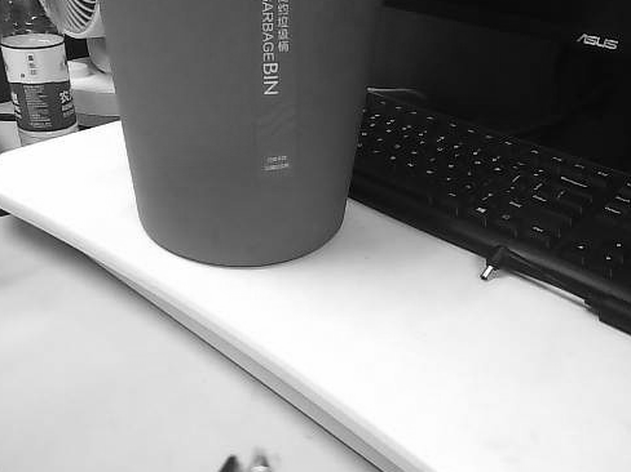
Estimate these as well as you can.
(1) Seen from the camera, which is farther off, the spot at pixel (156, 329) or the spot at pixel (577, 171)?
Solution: spot at pixel (577, 171)
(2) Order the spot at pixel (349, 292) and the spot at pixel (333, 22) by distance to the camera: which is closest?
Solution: spot at pixel (333, 22)
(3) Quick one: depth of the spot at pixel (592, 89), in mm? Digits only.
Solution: 510
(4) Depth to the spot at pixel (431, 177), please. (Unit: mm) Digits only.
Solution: 499
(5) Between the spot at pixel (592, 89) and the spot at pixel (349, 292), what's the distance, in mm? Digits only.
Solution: 288
